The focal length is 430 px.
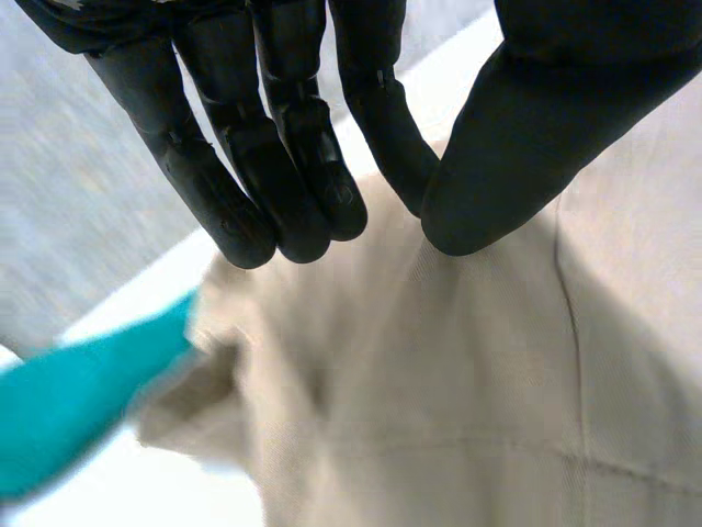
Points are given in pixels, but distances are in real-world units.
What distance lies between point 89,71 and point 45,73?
0.05 metres

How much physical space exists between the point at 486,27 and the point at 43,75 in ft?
2.14

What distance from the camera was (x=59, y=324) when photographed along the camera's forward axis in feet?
2.04

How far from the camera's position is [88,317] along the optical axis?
62.4 cm

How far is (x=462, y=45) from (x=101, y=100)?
55.2 centimetres

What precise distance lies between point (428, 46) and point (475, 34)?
0.08 metres

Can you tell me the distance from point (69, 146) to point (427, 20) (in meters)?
0.56

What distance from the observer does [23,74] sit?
50.2cm

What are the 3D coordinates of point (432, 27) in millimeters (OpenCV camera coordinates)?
(132, -391, 700)

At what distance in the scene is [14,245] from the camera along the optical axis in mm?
562

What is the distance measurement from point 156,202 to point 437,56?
504 mm

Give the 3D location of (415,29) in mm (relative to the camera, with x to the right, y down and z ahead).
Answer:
(102, -384, 690)

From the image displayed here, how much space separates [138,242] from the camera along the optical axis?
61.5 centimetres

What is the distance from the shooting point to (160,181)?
59.4cm

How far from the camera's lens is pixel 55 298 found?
604 mm

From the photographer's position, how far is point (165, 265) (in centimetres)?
60.6

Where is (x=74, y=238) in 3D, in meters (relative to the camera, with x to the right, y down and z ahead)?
(-0.380, -0.039, 0.584)

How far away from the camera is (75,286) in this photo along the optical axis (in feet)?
1.99
